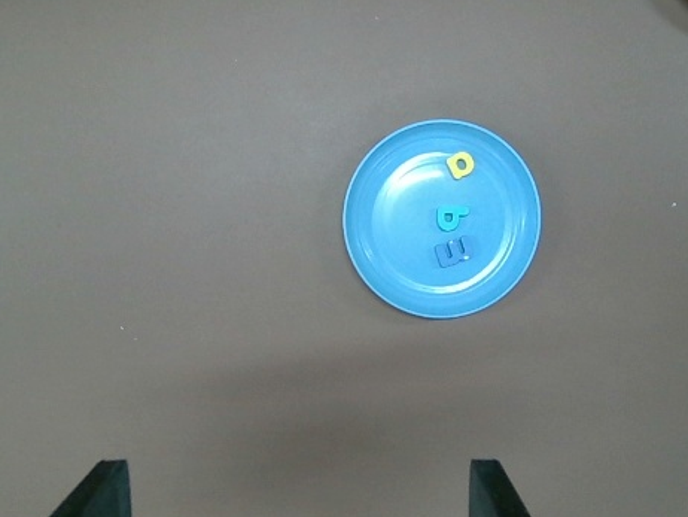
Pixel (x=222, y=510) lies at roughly 62 cm from the camera.
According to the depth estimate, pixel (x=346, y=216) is 58 cm from the camera.
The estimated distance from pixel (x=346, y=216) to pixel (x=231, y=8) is 24 cm.
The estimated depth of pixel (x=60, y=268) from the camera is 60 cm.
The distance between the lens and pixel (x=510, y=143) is 59 cm.
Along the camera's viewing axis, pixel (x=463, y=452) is 61 cm out.
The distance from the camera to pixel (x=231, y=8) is 58 cm.
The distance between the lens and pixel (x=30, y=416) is 61 cm.
